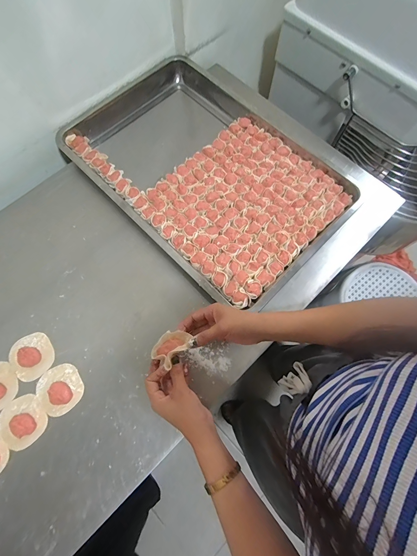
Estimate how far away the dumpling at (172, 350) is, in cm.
42.6
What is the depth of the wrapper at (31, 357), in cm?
49.8
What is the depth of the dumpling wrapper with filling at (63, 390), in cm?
47.9
